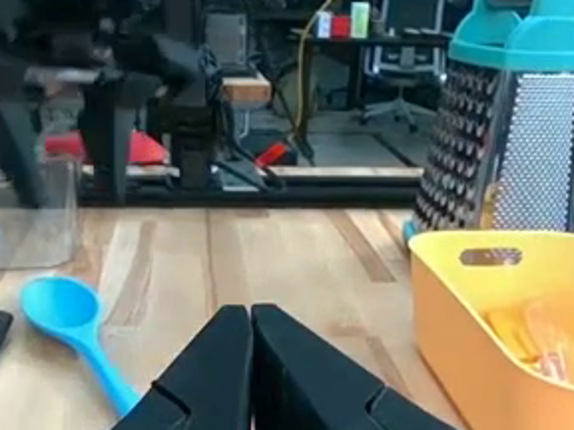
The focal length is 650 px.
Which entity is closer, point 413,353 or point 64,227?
point 413,353

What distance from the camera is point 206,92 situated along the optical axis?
0.716 metres

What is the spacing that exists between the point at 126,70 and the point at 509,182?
0.323 meters

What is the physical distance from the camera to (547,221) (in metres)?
0.559

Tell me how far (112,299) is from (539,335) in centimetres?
32.2

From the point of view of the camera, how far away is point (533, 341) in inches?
18.69

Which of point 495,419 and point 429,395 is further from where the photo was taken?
point 429,395

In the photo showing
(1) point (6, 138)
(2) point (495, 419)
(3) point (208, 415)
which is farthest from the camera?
(2) point (495, 419)

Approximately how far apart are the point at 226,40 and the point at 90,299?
0.359 meters

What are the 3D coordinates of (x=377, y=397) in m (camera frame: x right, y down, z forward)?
(0.010, 0.020, 0.073)

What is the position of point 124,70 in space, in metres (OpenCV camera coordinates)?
(-0.094, -0.083, 0.368)

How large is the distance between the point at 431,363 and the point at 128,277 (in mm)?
264

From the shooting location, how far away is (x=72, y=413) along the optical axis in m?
0.376

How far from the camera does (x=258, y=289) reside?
55.7 cm

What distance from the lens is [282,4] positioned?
160.10 inches

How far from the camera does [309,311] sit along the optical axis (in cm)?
52.4

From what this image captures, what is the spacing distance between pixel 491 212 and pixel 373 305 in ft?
0.395

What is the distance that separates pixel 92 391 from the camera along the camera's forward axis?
1.309 ft

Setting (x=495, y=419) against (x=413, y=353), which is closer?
(x=495, y=419)

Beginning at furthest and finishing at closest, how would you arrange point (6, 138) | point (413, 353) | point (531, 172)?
point (531, 172) > point (413, 353) > point (6, 138)

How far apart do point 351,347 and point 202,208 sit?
0.323 metres

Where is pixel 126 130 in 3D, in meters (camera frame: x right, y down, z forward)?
(-0.091, -0.048, 0.361)

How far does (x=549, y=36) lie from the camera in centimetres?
52.0
